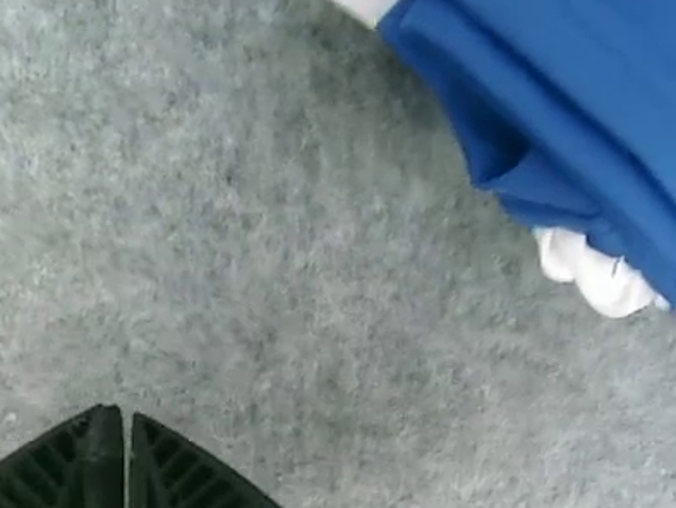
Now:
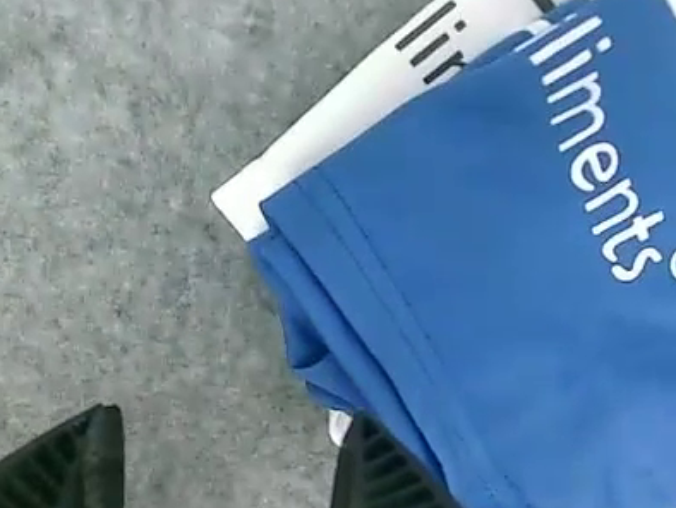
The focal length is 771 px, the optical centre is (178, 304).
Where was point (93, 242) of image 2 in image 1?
[173, 96]
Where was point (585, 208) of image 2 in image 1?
out of view
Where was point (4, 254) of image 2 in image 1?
[70, 142]
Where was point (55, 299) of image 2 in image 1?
[146, 181]
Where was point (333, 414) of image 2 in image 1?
[545, 235]
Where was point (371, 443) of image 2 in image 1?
on the gripper
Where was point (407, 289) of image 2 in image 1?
[634, 15]
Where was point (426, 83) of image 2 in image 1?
out of view
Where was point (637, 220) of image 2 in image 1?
out of view
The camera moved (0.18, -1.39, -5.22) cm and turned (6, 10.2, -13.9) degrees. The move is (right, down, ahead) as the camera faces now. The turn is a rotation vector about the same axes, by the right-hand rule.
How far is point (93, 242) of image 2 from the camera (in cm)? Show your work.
Same point in image 1: (173, 96)
Lens distortion: small
With the camera's turn undone = (173, 96) rotated by (-6, -10.2, 13.9) degrees = (77, 166)
Shift in y = 166 − 242 = -76 px
Pixels from centre = 166 − 304 = -138 px
Depth = (focal length × move down − pixels from centre × move ahead) ÷ shift = (771 × (-1.39) − (-138) × (-5.22)) ÷ (-76) = (-1071.69 − 720.36) ÷ (-76) = -1792.05 ÷ (-76) = 23.6 cm
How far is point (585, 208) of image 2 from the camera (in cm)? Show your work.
Same point in image 1: out of view, so can't triangulate
Depth ≈ 21.0 cm
